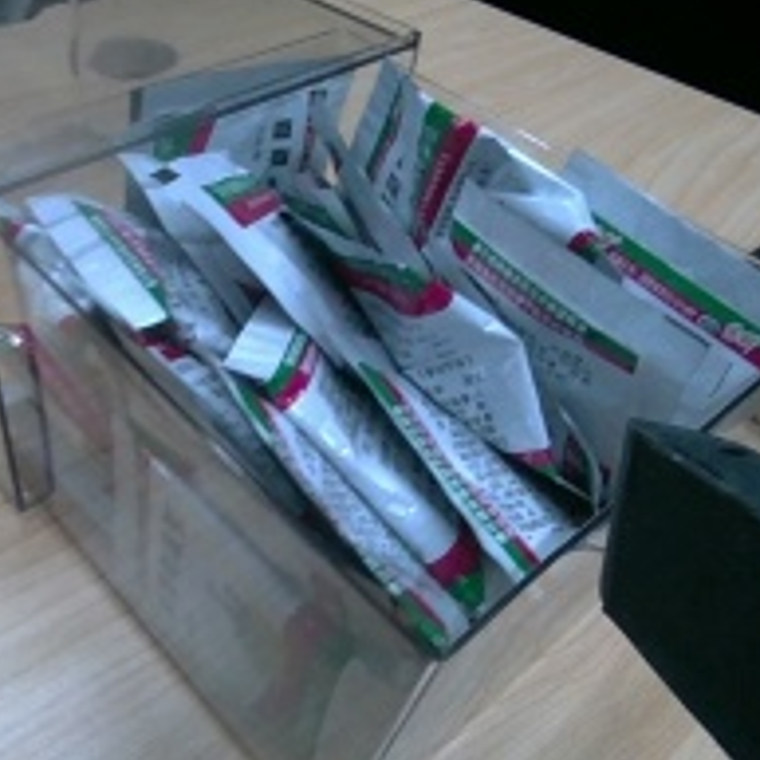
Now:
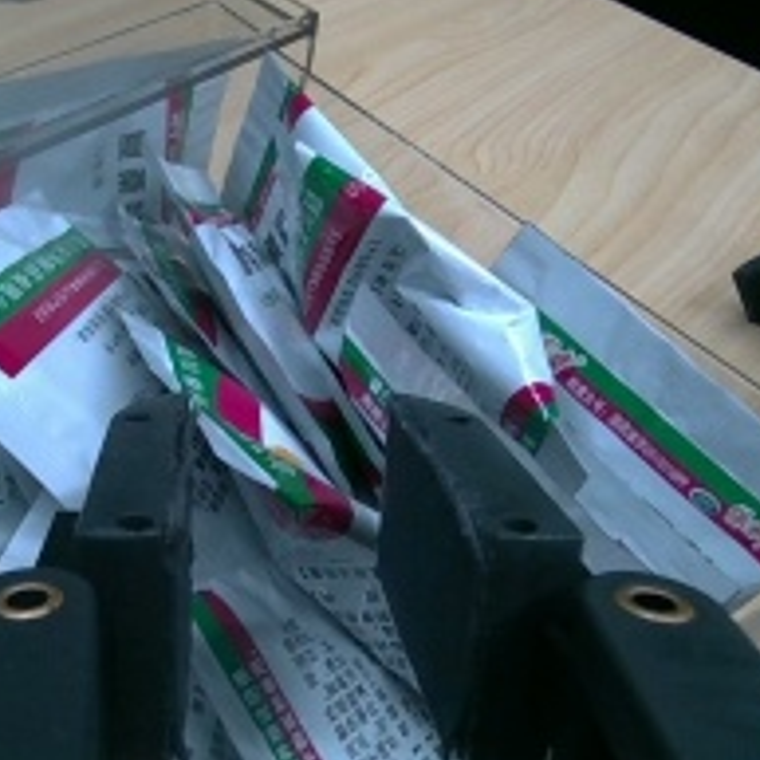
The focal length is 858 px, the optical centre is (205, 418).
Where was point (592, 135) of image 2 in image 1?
[625, 165]
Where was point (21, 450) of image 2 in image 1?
[256, 266]
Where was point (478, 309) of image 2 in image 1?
[545, 195]
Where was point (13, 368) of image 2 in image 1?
[243, 224]
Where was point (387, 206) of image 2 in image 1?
[482, 131]
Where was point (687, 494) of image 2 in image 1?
[696, 321]
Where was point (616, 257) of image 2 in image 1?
hidden
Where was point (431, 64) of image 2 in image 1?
[486, 114]
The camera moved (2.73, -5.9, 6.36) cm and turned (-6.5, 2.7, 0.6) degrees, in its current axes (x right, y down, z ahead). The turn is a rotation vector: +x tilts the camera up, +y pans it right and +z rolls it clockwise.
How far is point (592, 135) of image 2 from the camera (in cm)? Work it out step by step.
In image 1: (625, 165)
Lens distortion: small
Corrected for the turn = (625, 165) rotated by (6.5, -2.7, -0.6) degrees = (589, 58)
Parallax in y = 58 - 135 = -77 px
Pixels from centre = 58 - 418 = -360 px
Depth = (focal length × move down - pixels from centre × move ahead) / parallax = (858 × (-5.9) - (-360) × 6.36) / (-77) = (-5062.2 - (-2289.6)) / (-77) = -2772.6 / (-77) = 36.0 cm
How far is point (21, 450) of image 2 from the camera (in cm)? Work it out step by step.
In image 1: (256, 266)
Lens distortion: small
Corrected for the turn = (256, 266) rotated by (6.5, -2.7, -0.6) degrees = (214, 163)
Parallax in y = 163 - 450 = -287 px
Pixels from centre = 163 - 418 = -255 px
Depth = (focal length × move down - pixels from centre × move ahead) / parallax = (858 × (-5.9) - (-255) × 6.36) / (-287) = (-5062.2 - (-1621.8)) / (-287) = -3440.4 / (-287) = 12.0 cm
